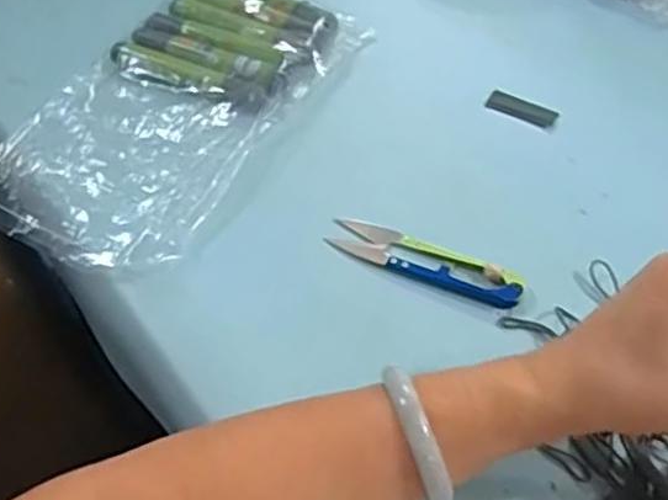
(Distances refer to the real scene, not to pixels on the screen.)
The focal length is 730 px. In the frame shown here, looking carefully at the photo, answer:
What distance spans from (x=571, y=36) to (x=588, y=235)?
0.188m

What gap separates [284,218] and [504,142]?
0.161 metres

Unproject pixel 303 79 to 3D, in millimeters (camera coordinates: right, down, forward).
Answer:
(-21, -121, 519)

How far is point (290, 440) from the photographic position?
316 millimetres

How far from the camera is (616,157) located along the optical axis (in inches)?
18.87

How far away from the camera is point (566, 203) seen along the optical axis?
1.511 feet

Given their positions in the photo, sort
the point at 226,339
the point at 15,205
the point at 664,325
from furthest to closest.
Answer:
the point at 15,205
the point at 226,339
the point at 664,325

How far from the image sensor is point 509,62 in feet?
1.755

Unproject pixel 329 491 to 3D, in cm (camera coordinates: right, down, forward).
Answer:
(-0.2, 10.2, 31.1)

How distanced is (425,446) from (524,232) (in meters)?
0.180

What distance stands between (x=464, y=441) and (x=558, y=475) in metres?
0.074

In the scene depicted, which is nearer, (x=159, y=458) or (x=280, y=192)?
(x=159, y=458)

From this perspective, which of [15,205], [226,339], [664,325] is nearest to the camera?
[664,325]

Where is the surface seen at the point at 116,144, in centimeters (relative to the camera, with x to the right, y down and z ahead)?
(-14.6, -7.1, 49.5)

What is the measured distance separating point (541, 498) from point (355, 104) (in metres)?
0.288

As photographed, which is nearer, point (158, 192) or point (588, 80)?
point (158, 192)

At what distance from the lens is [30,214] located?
483 mm

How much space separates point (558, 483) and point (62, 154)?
37.1cm

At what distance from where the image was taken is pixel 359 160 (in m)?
0.486

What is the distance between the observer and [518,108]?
510mm

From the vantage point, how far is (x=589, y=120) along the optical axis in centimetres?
49.9

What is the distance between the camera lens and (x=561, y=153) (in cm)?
48.6
